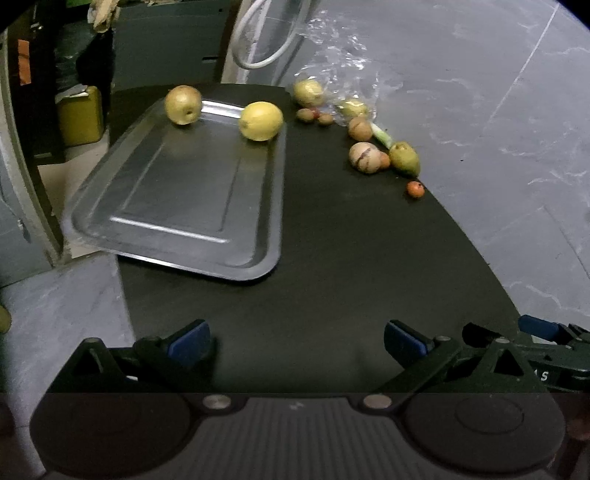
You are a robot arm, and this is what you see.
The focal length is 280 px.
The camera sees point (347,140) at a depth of 18 inches.
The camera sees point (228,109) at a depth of 15 inches.
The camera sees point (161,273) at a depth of 8 inches.
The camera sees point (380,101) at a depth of 18 inches.
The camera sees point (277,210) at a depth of 10 inches.
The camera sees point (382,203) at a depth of 14 inches.
